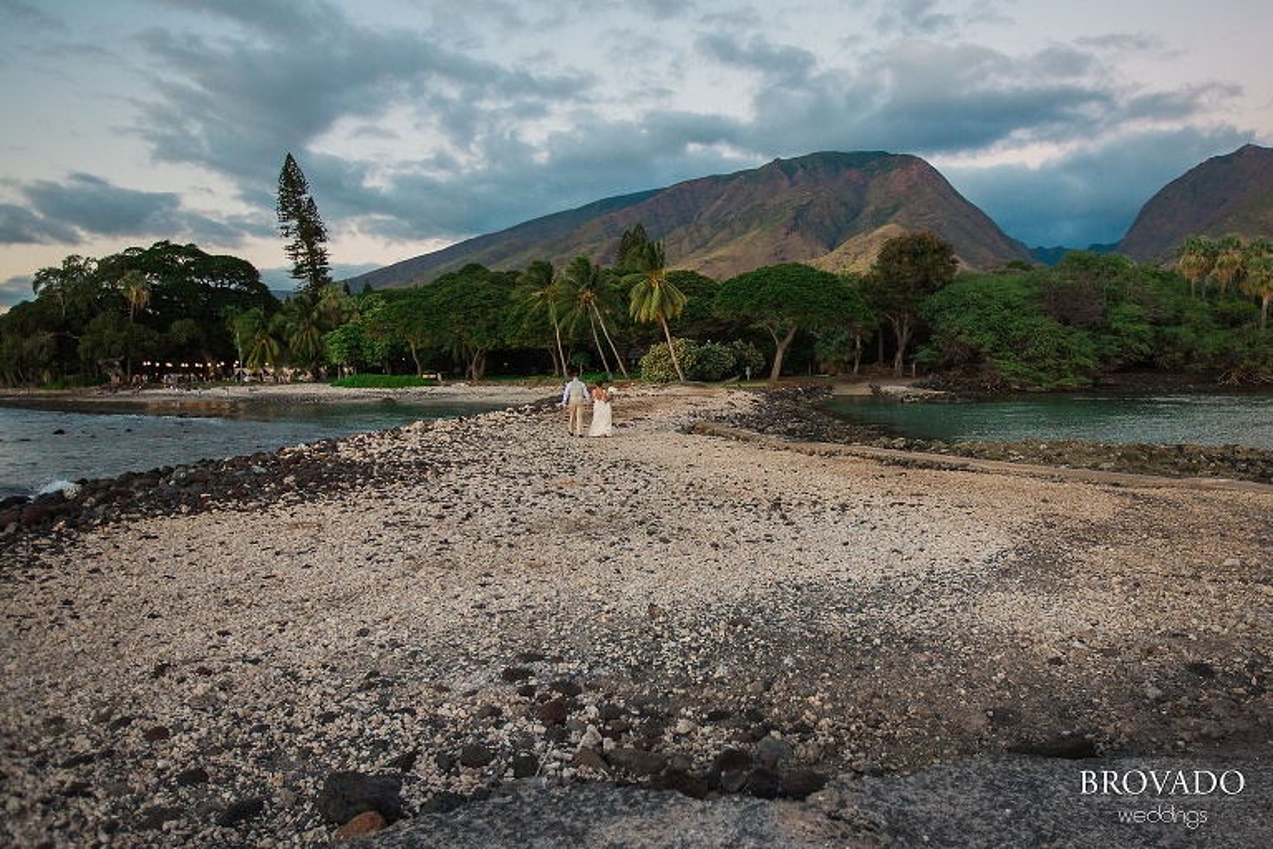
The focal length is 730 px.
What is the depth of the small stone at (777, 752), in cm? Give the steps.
Opposite edges: (756, 749), (793, 749)
Actual span ≈ 20.9 cm
Span in pixels = 793 − 756 = 37 px
Depth = focal length × actual span / span in pixels = 730 × 20.9 / 37 = 412.4 cm
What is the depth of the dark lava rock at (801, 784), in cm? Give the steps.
Opposite edges: (779, 781), (828, 781)
Actual span ≈ 24.7 cm
Span in pixels = 828 − 779 = 49 px
Depth = focal length × actual span / span in pixels = 730 × 24.7 / 49 = 368.0 cm
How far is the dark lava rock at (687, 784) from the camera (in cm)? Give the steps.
Opposite edges: (661, 774), (709, 791)
Actual span ≈ 25.9 cm
Span in pixels = √((709 − 661)² + (791 − 774)²) = 51 px
Depth = focal length × actual span / span in pixels = 730 × 25.9 / 51 = 370.7 cm
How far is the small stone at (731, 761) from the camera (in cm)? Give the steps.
Opposite edges: (713, 760), (754, 760)
Actual span ≈ 22.2 cm
Span in pixels = 754 − 713 = 41 px
Depth = focal length × actual span / span in pixels = 730 × 22.2 / 41 = 395.3 cm
